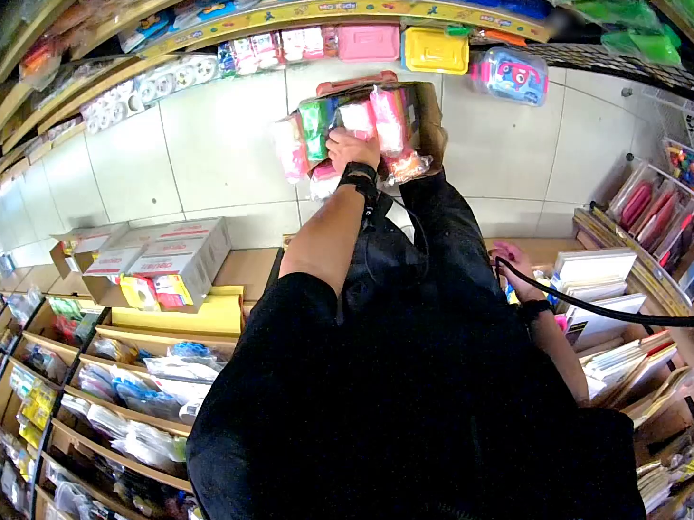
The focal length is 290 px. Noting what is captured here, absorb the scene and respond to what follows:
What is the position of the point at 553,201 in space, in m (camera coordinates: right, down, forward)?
(1.195, -0.347, 1.376)

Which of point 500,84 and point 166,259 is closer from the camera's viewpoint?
point 500,84

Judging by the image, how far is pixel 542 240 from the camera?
5.189ft

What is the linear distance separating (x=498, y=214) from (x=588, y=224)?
641mm

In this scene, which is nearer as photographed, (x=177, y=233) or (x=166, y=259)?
(x=166, y=259)

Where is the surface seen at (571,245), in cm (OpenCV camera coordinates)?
(151.6, -10.6, 156.3)

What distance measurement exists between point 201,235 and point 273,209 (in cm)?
35.5

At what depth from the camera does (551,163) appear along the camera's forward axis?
1209 mm

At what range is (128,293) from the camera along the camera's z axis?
3.003 feet

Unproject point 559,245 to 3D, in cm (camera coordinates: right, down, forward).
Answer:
(139.8, -10.1, 157.0)

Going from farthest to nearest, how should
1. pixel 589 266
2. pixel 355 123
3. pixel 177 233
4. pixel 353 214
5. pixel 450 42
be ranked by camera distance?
1. pixel 177 233
2. pixel 589 266
3. pixel 450 42
4. pixel 355 123
5. pixel 353 214

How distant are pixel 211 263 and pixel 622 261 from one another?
1927 millimetres

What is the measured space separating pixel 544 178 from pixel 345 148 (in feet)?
4.291

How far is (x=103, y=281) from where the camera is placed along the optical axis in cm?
126.4

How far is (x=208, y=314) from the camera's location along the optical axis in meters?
1.049

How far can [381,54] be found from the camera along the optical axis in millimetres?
839

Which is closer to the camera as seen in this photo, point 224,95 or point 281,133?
point 281,133

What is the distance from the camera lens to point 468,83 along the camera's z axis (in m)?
0.989

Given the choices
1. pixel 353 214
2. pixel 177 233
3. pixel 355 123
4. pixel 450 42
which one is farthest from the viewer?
pixel 177 233

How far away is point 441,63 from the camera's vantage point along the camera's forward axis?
0.764m

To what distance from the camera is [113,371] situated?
819mm

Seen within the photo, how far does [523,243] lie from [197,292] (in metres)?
1.751

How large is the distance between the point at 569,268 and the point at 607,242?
0.655m
